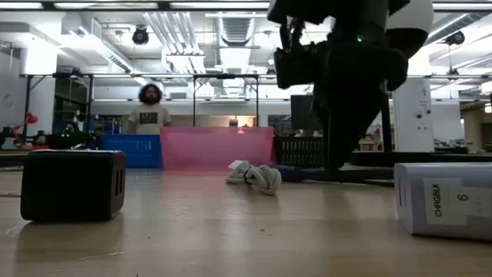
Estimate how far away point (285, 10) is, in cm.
31.5
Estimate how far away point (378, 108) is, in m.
0.26
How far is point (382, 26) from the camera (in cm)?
30.1
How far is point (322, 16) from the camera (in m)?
0.31
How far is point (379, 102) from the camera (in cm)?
25.4
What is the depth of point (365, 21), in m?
0.30
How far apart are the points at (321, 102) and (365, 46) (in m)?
0.07
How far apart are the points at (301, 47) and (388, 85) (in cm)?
8.8
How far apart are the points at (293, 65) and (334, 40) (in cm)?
5.0
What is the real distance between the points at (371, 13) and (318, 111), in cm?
11.6
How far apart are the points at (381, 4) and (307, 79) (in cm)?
10.6
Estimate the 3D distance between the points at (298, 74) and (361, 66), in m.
0.10
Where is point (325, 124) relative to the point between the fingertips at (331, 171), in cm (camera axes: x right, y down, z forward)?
0.4, -4.7, 3.3
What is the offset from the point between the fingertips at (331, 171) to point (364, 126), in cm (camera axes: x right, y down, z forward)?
2.1, -4.7, -2.9
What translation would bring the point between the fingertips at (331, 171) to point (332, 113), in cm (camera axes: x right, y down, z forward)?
-0.7, -5.9, -2.3
